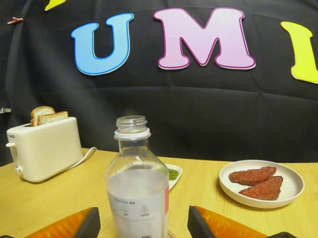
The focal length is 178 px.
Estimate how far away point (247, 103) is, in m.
0.512
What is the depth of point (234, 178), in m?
0.333
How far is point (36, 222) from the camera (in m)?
0.248
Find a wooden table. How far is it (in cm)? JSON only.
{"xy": [27, 207], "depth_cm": 29.3}
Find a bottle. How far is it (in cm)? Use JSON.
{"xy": [138, 191], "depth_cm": 12.8}
